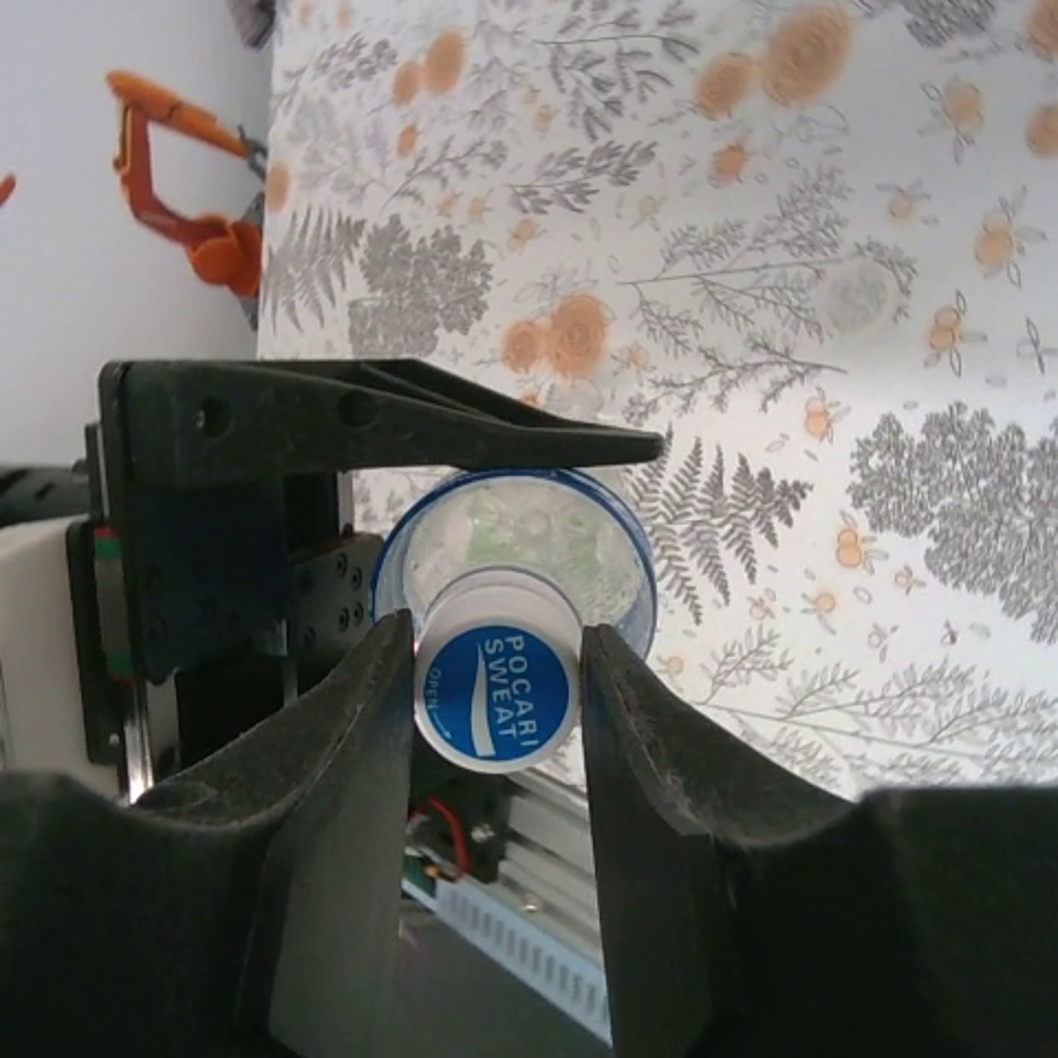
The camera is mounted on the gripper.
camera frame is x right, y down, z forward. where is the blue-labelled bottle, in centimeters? (-0.4, 1.2, 13.1)
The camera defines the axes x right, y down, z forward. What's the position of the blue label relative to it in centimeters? (-0.2, 2.3, 12.7)
